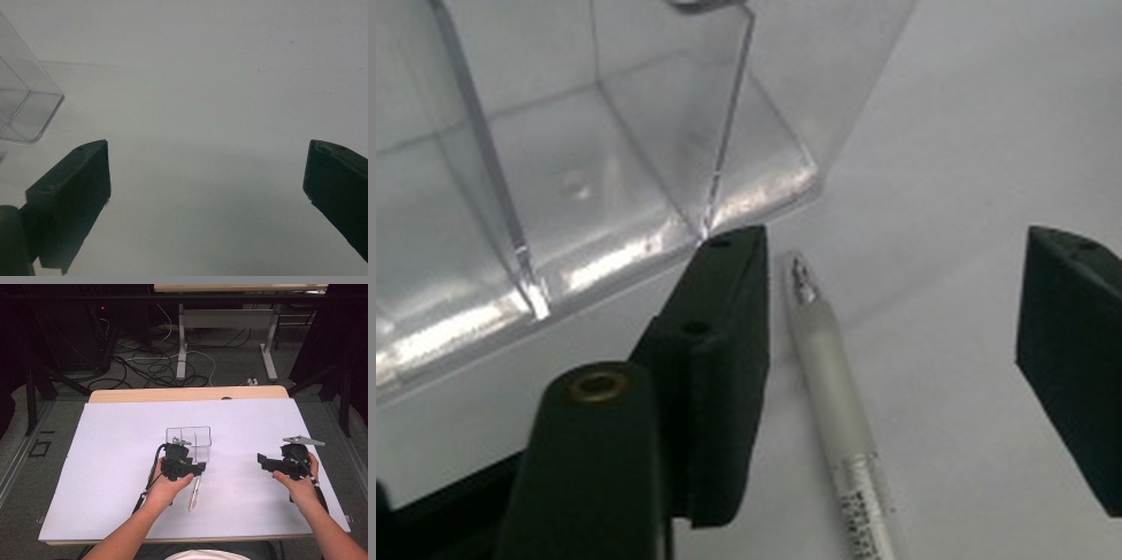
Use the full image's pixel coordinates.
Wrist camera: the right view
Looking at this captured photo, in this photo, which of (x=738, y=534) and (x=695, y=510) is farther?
(x=738, y=534)

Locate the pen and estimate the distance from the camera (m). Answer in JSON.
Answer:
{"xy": [846, 432], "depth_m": 0.153}

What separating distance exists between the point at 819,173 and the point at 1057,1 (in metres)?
0.140

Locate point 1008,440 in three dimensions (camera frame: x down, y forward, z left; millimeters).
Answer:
(43, 164, -69)

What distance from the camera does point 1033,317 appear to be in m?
0.096

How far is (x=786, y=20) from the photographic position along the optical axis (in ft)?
0.350

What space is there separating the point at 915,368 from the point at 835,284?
0.031 meters

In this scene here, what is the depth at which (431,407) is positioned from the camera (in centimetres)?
15.0

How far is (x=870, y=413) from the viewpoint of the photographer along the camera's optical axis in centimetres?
16.2

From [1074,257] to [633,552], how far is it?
0.068m

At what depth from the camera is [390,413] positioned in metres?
0.149

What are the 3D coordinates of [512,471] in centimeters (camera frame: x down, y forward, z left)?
(2.1, 7.7, 2.5)

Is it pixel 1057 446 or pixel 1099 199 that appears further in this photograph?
pixel 1099 199

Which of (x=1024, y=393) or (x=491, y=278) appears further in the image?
(x=1024, y=393)

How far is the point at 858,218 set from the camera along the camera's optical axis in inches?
7.25

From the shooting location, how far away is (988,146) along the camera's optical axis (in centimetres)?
20.3

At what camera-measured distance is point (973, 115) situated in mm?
207

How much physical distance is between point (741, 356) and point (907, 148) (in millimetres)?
131
